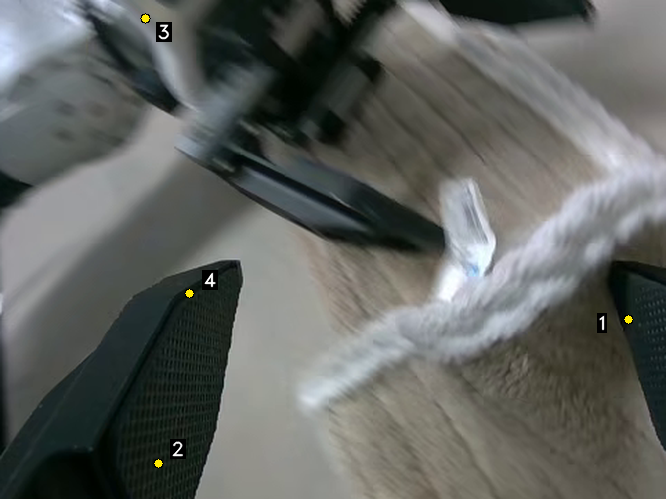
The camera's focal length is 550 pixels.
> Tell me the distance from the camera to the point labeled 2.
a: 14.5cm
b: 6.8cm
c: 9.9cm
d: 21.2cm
b
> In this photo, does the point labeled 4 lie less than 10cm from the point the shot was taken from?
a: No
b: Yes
b
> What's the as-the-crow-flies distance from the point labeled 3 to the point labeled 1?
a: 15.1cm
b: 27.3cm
a
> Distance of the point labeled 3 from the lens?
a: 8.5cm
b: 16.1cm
b
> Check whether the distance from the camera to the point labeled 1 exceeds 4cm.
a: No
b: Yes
b
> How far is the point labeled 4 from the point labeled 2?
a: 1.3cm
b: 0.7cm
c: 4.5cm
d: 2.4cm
d
